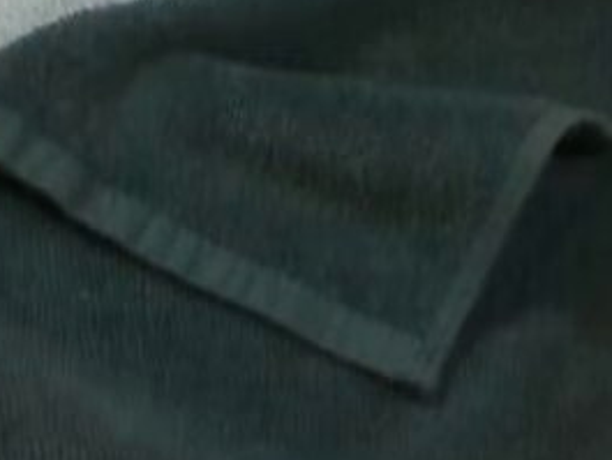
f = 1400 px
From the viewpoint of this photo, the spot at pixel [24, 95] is thirty-nine centimetres away.
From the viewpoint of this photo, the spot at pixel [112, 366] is thirty-six centimetres away.
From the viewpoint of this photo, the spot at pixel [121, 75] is forty centimetres away.
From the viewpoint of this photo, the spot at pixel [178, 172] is thirty-nine centimetres away.
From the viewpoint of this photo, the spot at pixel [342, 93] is forty centimetres away.
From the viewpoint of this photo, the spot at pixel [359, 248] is thirty-nine centimetres away.
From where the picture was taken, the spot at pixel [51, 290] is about thirty-seven centimetres away.
